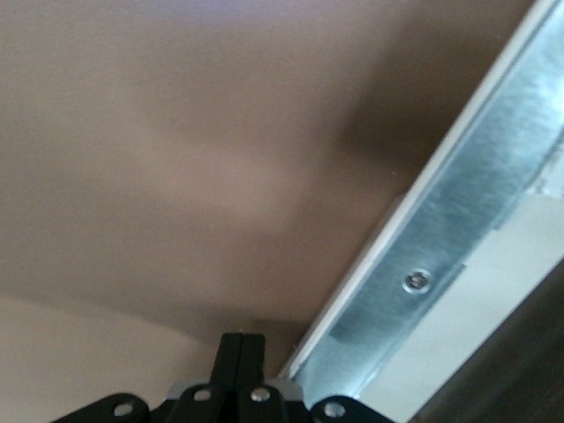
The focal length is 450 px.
Prompt: In this image, is the spot at (511, 386) over 3 in away from the camera? True or false?
Response: true

Prompt: Depth to the spot at (192, 215), please. In inches, please. Tell me briefly.
Response: The spot at (192, 215) has a depth from the camera of 5.9 in.

Prompt: distance camera the spot at (140, 214)
In inches, please. Tell me briefly.
Response: The distance from the camera to the spot at (140, 214) is 5.9 in.

Prompt: In this picture, how far from the camera is the spot at (230, 338) in inches? Tell me briefly.
Response: The distance from the camera to the spot at (230, 338) is 5.7 in.

